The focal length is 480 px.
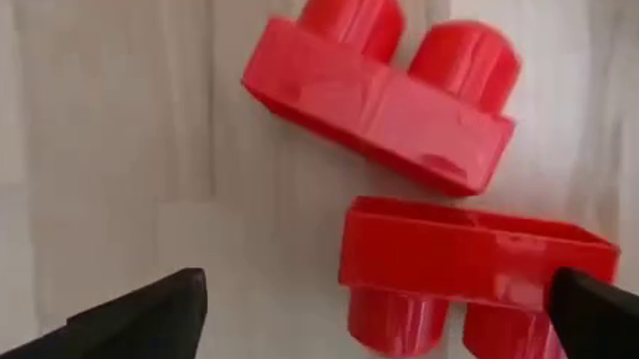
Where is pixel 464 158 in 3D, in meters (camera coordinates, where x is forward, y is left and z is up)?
(0.111, -0.034, 0.005)

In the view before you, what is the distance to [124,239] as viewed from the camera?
0.16 m

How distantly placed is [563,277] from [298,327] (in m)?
0.08

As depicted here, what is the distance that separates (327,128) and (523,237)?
0.05m

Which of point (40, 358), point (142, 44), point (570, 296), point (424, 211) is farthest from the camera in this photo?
point (142, 44)

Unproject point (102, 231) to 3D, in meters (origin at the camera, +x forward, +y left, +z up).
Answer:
(0.163, 0.073, -0.018)

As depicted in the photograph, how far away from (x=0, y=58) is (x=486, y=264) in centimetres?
16.6

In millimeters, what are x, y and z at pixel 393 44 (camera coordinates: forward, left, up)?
(121, -19, 34)

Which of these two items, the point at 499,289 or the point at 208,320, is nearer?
the point at 499,289

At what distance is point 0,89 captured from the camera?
6.48 inches

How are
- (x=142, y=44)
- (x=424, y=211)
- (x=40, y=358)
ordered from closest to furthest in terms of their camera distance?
(x=40, y=358)
(x=424, y=211)
(x=142, y=44)

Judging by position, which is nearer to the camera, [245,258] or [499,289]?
[499,289]

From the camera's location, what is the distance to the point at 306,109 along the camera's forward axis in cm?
11.4

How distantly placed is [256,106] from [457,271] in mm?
79

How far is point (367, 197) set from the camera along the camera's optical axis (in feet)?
0.46

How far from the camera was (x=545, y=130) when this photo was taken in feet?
0.44

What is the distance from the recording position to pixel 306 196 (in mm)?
149

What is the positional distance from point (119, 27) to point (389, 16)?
89 millimetres

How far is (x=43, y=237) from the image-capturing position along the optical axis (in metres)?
0.17

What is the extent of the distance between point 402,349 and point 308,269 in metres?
0.04

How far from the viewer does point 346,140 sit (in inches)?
4.81

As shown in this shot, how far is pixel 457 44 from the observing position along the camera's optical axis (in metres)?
0.11

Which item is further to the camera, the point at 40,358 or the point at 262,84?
the point at 262,84
